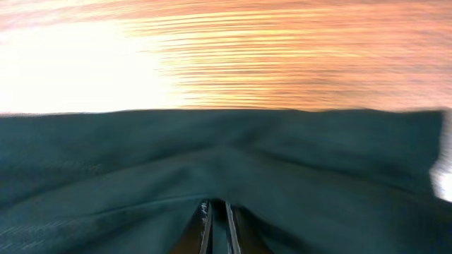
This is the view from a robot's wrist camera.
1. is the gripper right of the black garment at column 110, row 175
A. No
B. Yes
B. Yes
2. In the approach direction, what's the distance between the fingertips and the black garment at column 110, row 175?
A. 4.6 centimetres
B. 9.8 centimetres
A. 4.6 centimetres
